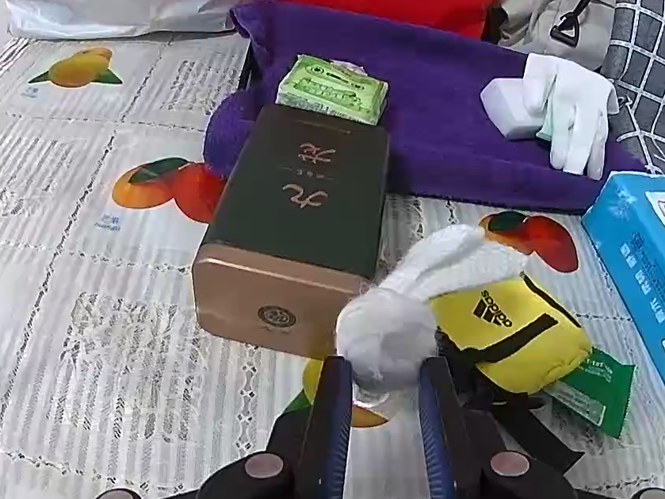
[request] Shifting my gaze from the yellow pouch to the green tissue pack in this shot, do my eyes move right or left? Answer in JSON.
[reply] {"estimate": "left"}
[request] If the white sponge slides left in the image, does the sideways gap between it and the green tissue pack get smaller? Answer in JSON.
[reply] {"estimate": "yes"}
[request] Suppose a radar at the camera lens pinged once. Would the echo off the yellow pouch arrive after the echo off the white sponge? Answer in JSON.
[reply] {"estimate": "no"}
